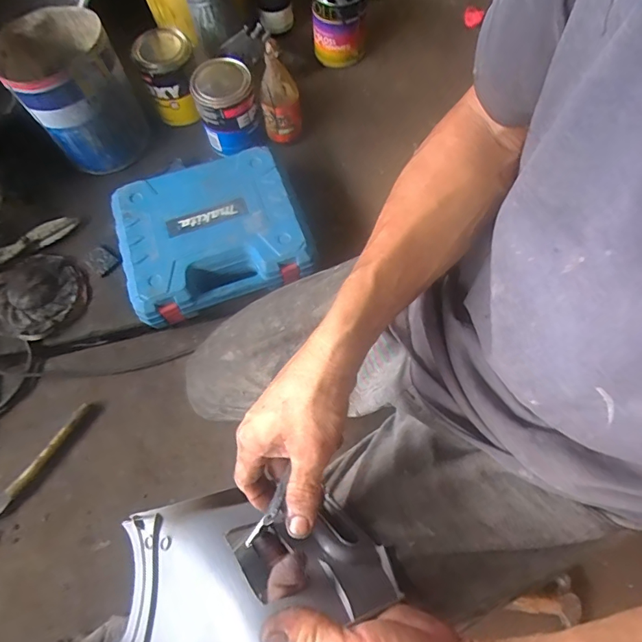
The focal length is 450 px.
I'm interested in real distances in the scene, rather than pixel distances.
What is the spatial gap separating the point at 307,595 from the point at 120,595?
1.320ft

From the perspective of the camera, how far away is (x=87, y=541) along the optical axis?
605 millimetres

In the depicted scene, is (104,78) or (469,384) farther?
(104,78)

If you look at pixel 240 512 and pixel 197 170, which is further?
pixel 197 170

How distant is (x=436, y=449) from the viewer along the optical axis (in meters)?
0.394

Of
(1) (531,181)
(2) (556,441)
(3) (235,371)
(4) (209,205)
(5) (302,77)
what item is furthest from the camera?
(5) (302,77)

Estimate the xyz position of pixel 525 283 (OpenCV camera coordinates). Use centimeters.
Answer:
(14.5, -2.6, 32.1)

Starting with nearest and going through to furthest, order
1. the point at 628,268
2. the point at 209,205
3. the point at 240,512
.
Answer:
the point at 628,268
the point at 240,512
the point at 209,205

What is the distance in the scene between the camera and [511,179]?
1.159ft

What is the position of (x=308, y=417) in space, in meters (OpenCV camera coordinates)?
(-0.008, 0.063, 0.298)

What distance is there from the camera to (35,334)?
697 mm

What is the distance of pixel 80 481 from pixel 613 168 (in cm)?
69.8

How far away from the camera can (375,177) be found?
2.587 ft

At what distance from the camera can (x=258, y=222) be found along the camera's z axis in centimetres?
68.4

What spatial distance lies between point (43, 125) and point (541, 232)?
79.5 centimetres

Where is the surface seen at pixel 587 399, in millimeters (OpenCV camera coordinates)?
(164, 48, 279)

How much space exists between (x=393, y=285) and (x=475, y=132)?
0.129 metres

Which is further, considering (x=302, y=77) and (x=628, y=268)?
(x=302, y=77)

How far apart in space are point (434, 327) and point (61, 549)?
573mm

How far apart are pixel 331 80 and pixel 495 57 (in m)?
0.648

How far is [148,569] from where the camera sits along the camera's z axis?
1.145 ft

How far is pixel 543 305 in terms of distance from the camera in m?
0.312

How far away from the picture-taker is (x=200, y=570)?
321 mm
